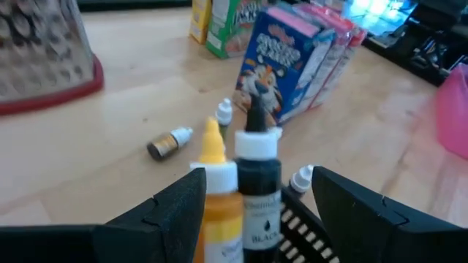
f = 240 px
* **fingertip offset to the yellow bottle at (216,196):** Left 0.8 in / down 0.7 in / forward 0.3 in.
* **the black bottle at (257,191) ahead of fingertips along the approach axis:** 0.8 in.
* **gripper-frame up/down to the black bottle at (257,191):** Down 0.9 in.
